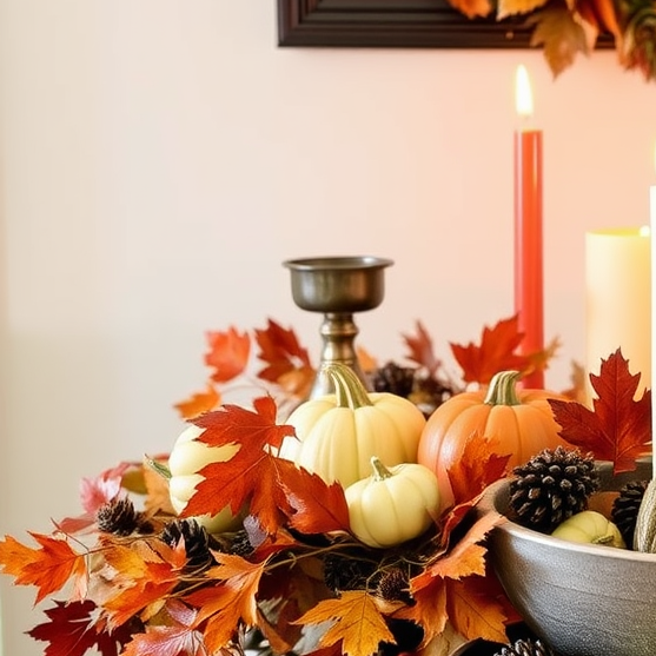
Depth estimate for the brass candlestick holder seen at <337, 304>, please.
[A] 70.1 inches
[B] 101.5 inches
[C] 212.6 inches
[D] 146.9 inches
A
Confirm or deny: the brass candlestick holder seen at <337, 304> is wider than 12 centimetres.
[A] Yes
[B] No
B
